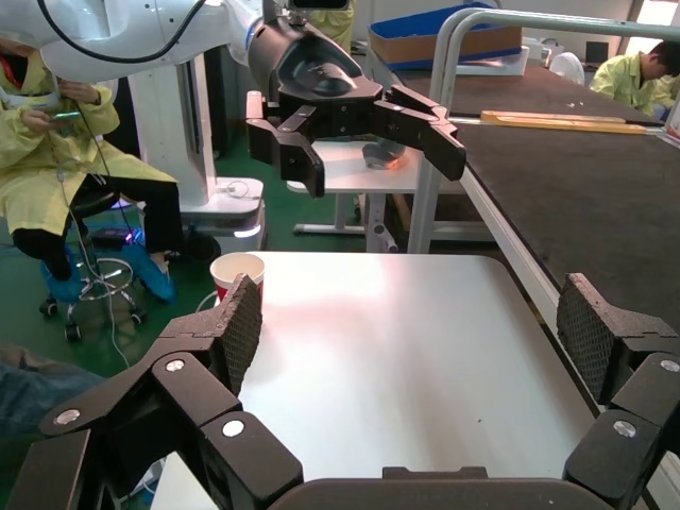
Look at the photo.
How far away does the point at 156,230 sit from the point where this was shot?
[a] 1111 mm
[b] 2023 mm
[b]
Depth estimate for the point at 175,330, please.
[a] 54 mm
[b] 115 mm
[b]
The point at 473,184 and the point at 609,284: which of them is farther from the lens?
[a] the point at 473,184
[b] the point at 609,284
[a]
What is the depth separation between the point at 434,262 and the point at 199,104, the farther of the two?
[a] 826 mm
[b] 1316 mm
[b]
Depth estimate for the point at 201,130, please.
[a] 1283 mm
[b] 704 mm
[c] 4268 mm
[d] 2340 mm
[d]
In the actual world, the point at 473,184 is how far from the point at 175,330?
[a] 1711 mm
[b] 823 mm
[c] 1187 mm
[b]
